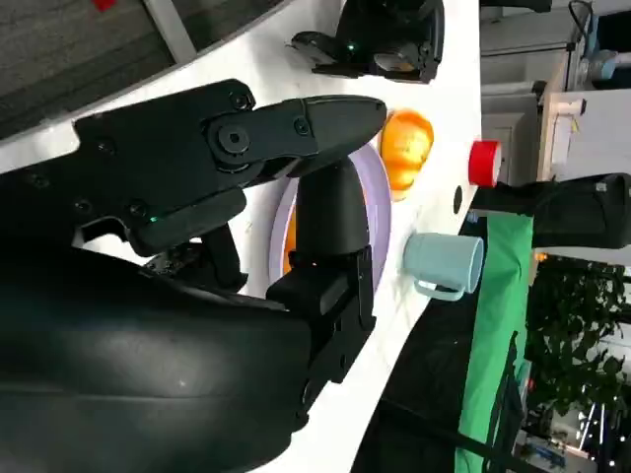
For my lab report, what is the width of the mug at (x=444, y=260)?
approx. 10.8 cm

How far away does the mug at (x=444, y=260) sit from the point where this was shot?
approx. 52.7 cm

